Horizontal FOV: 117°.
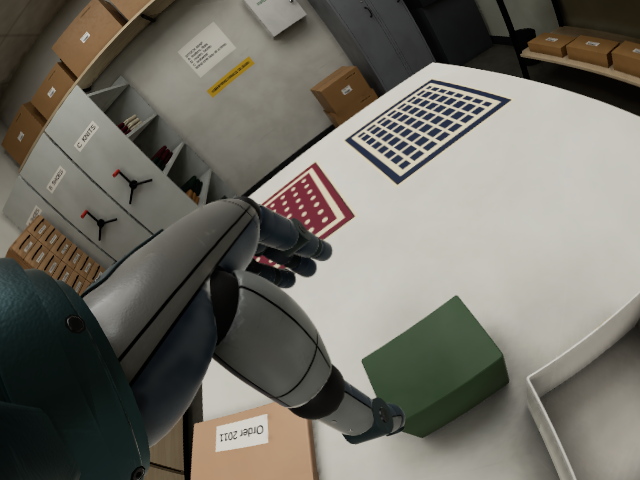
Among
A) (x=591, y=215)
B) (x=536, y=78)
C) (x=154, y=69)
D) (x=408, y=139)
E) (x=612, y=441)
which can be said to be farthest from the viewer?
(x=154, y=69)

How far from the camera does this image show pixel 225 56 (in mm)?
2397

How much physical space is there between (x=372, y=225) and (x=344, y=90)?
232.4 cm

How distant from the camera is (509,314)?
0.899ft

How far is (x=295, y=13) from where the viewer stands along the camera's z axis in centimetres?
220.7

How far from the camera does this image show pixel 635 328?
0.172 meters

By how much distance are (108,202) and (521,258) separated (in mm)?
2412

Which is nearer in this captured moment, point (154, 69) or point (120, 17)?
point (120, 17)

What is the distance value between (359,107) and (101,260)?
8.359 feet

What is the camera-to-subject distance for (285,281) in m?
0.207

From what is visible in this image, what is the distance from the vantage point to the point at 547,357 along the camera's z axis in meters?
0.223

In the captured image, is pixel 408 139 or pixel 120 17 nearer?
pixel 408 139

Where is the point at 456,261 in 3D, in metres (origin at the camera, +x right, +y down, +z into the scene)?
(0.165, 0.026, 0.355)

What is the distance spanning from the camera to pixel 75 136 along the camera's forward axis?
159.7 centimetres

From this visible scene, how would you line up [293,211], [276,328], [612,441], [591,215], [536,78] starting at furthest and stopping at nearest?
[536,78], [293,211], [591,215], [612,441], [276,328]

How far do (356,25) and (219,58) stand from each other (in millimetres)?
1233

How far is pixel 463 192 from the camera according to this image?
1.365 feet

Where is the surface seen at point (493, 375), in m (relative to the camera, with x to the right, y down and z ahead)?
(0.136, 0.106, 0.204)

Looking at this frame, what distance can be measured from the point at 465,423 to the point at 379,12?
279.2 centimetres

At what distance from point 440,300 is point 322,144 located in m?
0.591

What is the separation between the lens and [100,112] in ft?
5.187

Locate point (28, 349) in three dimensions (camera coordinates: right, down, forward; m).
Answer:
(-0.041, 0.016, 0.029)
